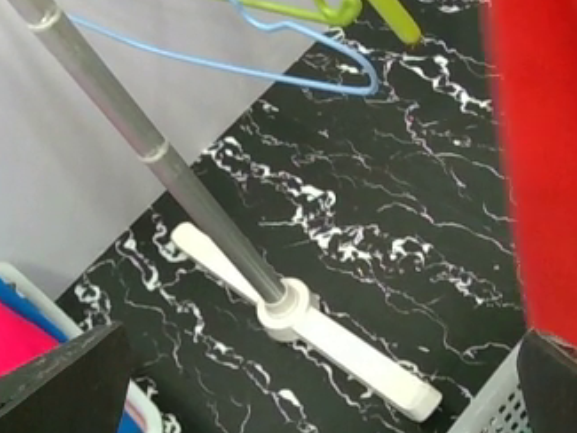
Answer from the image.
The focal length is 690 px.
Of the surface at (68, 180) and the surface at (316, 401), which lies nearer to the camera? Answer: The surface at (316, 401).
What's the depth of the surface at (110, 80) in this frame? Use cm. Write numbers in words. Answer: Forty-five centimetres.
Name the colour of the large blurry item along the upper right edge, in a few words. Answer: Bright red
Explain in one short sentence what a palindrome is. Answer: A palindrome is a word or phrase that reads the same forwards and backwards.
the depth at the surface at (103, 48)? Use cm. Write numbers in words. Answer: Seventy-five centimetres.
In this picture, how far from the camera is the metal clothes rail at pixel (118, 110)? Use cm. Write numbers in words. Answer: Forty-six centimetres.
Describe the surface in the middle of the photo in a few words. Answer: Black with white marble-like veins
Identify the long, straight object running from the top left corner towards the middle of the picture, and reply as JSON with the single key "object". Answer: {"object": "metal pole on a white base"}
